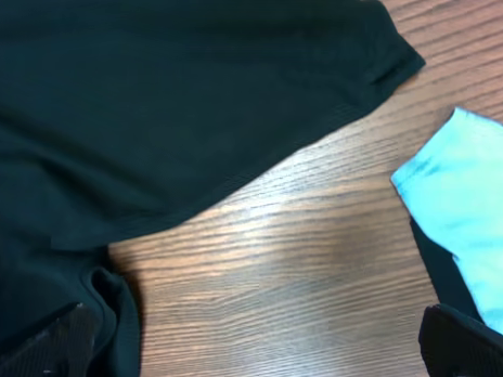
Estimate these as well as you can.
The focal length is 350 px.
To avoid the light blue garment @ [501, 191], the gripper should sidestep left.
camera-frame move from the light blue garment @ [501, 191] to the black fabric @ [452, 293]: 0.027 m left, 0.077 m down and 0.014 m forward
